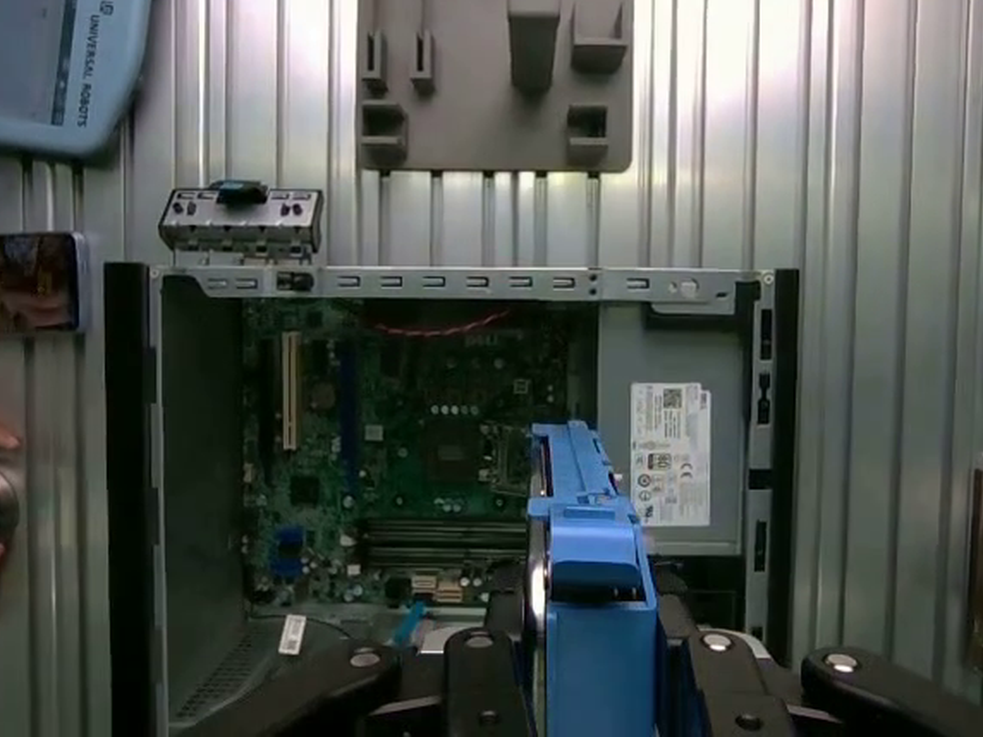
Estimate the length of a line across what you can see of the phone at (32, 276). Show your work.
Physical span ≈ 7.7 cm
Endpoints: (32, 232), (32, 334)
Apparent span = 334 − 232 = 102 px
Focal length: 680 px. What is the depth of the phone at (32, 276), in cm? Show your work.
Distance from the camera = focal length × physical span ÷ apparent span = 680 × 7.7 ÷ 102 = 51.3 cm
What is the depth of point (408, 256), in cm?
52.2
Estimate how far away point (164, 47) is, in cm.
51.8
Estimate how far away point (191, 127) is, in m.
0.521
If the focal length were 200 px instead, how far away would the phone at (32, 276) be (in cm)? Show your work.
Distance from the camera = focal length × physical span ÷ apparent span = 200 × 7.7 ÷ 102 = 15.1 cm
